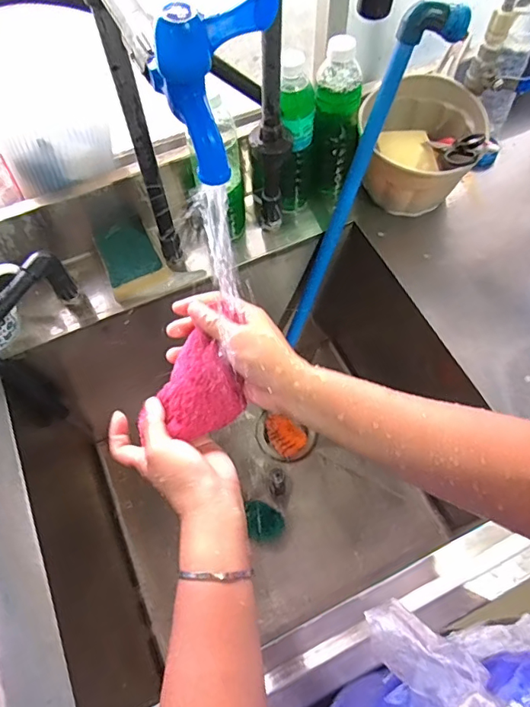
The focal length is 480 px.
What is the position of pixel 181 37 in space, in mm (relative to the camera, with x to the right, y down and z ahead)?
(-43, -162, 246)

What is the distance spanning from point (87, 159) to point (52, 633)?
52.6cm

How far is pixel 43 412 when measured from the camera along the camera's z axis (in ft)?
2.268

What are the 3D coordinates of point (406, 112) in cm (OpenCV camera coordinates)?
(20.8, -35.4, 70.3)

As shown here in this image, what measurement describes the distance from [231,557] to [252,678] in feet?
0.263

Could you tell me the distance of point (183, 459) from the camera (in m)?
0.391

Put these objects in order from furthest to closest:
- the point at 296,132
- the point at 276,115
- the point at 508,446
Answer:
the point at 296,132, the point at 276,115, the point at 508,446

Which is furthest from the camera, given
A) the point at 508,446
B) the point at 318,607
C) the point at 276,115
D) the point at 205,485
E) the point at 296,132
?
the point at 318,607

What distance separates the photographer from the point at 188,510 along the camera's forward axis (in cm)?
37.8

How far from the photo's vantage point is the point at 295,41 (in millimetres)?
705

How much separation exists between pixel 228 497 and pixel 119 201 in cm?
42.0

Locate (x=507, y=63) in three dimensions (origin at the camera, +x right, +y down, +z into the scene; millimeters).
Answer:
(343, -410, 676)

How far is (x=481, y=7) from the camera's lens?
744 mm

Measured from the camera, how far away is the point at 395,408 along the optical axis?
377mm

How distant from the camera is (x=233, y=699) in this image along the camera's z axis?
1.055ft

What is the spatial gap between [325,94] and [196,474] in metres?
0.475

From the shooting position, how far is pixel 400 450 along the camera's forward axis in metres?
0.371

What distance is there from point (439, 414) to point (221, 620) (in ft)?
0.722

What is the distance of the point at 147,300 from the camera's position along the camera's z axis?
66.7cm

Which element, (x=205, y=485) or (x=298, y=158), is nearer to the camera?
(x=205, y=485)

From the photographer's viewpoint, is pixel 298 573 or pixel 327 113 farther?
pixel 298 573

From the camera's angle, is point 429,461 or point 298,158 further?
point 298,158

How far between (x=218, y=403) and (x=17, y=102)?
21.71 inches
